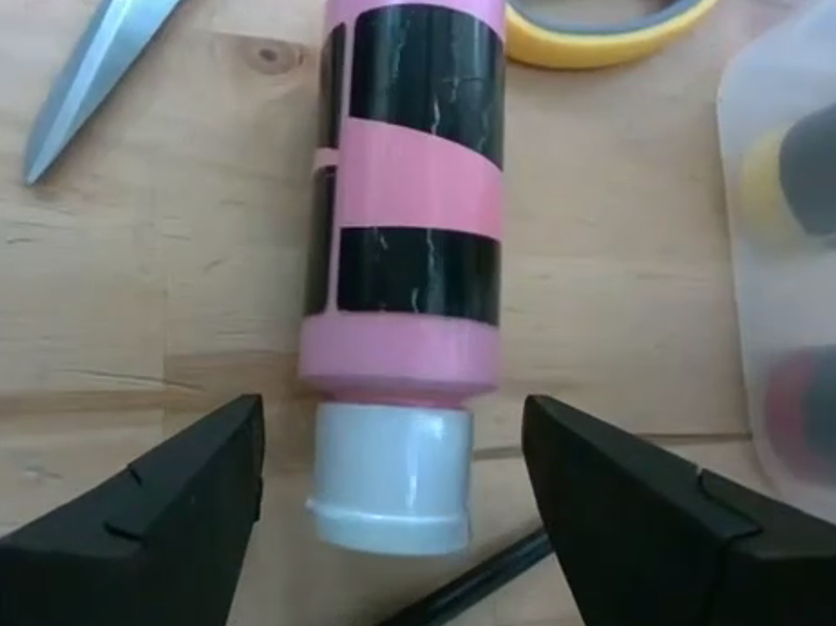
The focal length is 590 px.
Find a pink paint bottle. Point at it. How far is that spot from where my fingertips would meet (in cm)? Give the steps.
Where the fingertips would meet: at (400, 418), depth ≈ 11.0 cm
Pink paint bottle: at (399, 337), depth ≈ 8.7 cm
Forward = object depth − fingertip depth = 8.7 − 11.0 = -2.3 cm
Right of the fingertips ≈ -0.2 cm
Down from the fingertips ≈ -1.6 cm
Distance = √(forward² + right² + down²) = √((-2.3)² + (-0.2)² + (-1.6)²) = 2.8 cm
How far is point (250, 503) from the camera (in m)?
0.09
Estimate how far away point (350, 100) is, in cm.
9.3
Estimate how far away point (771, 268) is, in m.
0.14
